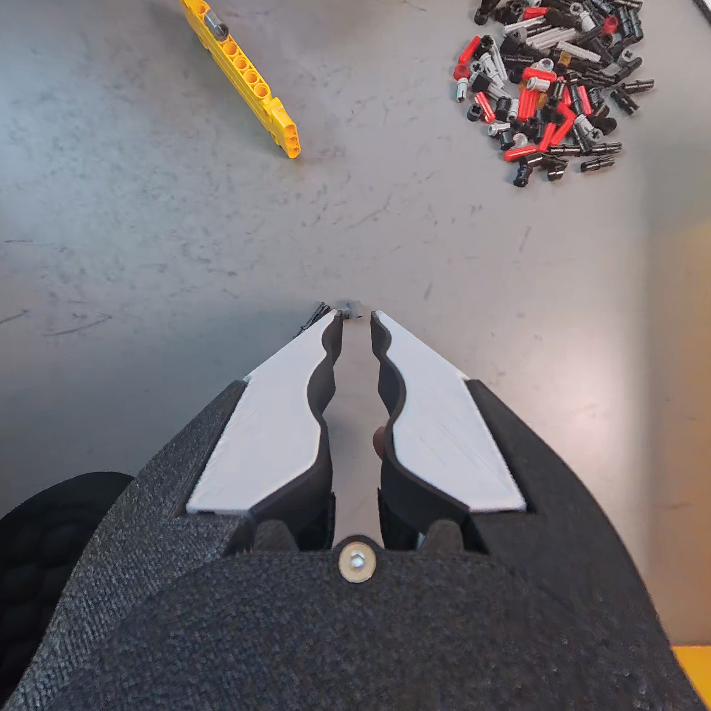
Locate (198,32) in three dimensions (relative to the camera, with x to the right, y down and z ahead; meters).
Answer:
(-0.080, -0.165, 0.166)

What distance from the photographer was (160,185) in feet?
0.56

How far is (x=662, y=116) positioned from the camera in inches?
6.89

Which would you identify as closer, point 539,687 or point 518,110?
point 539,687

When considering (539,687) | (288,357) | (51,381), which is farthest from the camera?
(51,381)

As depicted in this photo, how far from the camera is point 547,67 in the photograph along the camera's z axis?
6.73 inches

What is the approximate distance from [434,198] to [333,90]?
0.08 meters

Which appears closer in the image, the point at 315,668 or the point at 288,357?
the point at 315,668

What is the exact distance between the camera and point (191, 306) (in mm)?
170

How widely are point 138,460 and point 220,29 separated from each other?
0.21 m

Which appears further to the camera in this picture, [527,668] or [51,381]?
[51,381]

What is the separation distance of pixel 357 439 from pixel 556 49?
230 millimetres

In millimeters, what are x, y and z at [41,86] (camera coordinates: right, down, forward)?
(-164, -141, 172)

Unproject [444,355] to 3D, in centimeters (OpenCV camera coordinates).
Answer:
(4.6, 0.0, 17.1)

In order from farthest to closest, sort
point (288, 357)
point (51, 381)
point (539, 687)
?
point (51, 381), point (288, 357), point (539, 687)

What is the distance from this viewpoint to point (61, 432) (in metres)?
0.17

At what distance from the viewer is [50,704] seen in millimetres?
43

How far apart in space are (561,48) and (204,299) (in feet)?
0.76

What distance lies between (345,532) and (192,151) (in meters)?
0.21

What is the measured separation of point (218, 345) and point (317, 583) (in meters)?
0.14

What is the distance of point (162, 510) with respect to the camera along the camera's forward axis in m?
0.06

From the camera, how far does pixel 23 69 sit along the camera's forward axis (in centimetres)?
17.2

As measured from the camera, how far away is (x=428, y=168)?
174 mm
